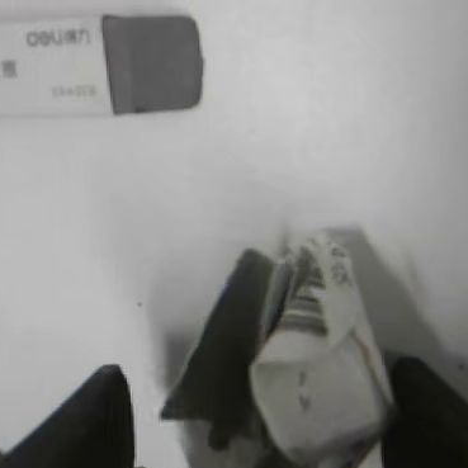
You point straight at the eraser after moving 3 centimetres left and 6 centimetres up.
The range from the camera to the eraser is 10 centimetres.
